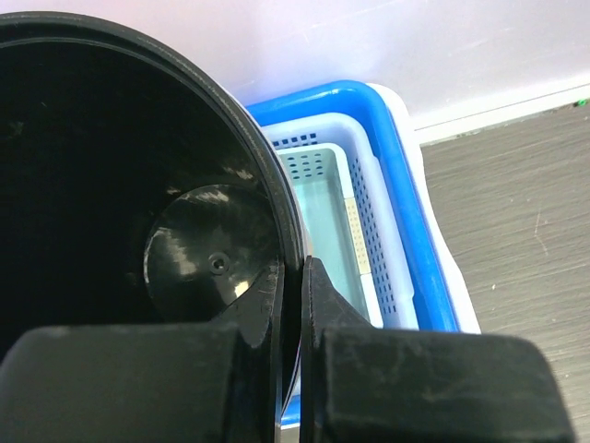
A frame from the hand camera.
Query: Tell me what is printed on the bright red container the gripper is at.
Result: The container is black, not red.
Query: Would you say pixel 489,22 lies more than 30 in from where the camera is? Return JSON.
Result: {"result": false}
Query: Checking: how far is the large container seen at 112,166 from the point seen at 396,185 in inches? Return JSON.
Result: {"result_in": 9.5}
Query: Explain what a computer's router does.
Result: A router directs data between networks, such as between a home network and the internet.
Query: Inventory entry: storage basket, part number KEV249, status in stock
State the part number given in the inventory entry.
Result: The part number is KEV249.
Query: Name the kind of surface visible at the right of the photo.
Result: It is a greyish-brown surface with a wood-like grain.
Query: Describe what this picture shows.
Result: A gripper is at a glossy black round container, with blue, white and pale teal plastic baskets nested together beside it, next to a pale wall.
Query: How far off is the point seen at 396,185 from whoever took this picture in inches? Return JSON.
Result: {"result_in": 13.5}
